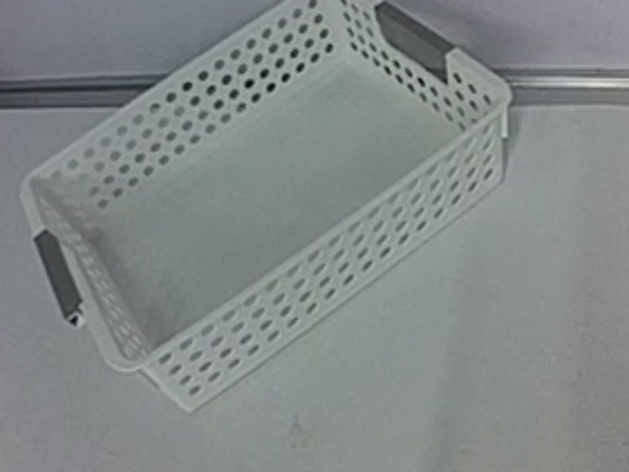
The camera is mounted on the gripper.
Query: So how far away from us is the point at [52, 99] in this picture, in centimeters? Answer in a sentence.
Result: In this image, the depth of the point at [52, 99] is roughly 73.8 centimeters.
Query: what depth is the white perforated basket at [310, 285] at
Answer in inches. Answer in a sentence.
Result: From the lens, the white perforated basket at [310, 285] is about 18.4 inches away.
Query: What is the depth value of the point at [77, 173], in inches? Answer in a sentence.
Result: The point at [77, 173] lies at roughly 22.3 inches from the camera.
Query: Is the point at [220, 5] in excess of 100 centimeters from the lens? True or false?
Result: False
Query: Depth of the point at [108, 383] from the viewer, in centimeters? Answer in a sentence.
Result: The camera is separated from the point at [108, 383] by 51.6 centimeters.
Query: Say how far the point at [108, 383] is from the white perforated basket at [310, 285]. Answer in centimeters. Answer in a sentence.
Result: The estimated distance from the white perforated basket at [310, 285] to the point at [108, 383] is 16.4 centimeters.
